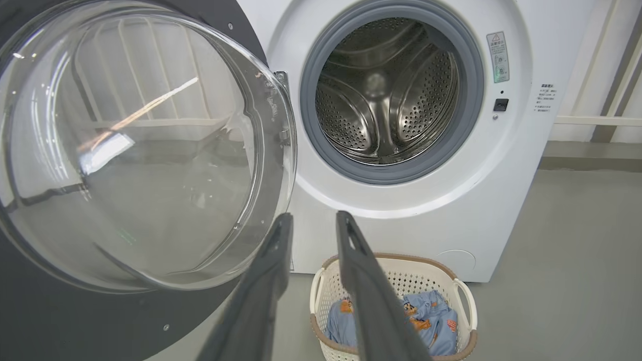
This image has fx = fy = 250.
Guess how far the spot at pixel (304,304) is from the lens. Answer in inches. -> The depth is 24.0in.
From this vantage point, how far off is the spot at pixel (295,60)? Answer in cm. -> Roughly 43.4cm.
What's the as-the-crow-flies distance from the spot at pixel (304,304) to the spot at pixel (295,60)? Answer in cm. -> Approximately 53.6cm.
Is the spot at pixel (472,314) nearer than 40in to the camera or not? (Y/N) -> Y
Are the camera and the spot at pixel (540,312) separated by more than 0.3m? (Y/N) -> Y
